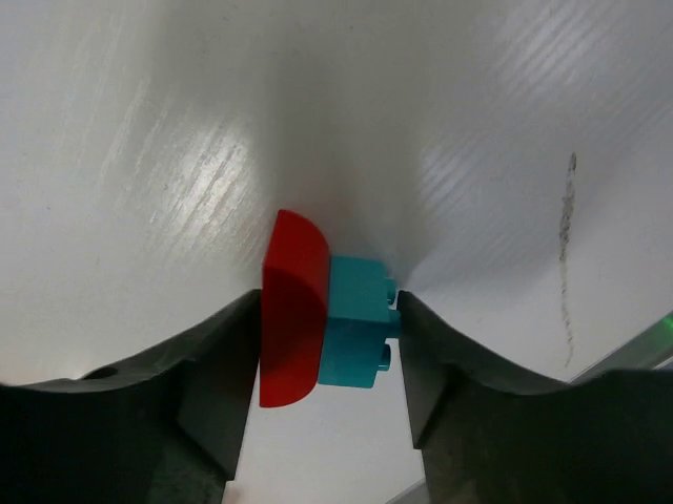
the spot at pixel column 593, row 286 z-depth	0.153 meters
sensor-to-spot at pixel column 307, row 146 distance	0.124 meters
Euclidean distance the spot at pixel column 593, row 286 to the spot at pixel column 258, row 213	0.125 meters
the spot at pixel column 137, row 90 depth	0.115 meters
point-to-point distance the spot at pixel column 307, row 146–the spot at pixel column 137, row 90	0.050 meters
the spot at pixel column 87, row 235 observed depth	0.141 meters
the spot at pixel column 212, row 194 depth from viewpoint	0.132 meters
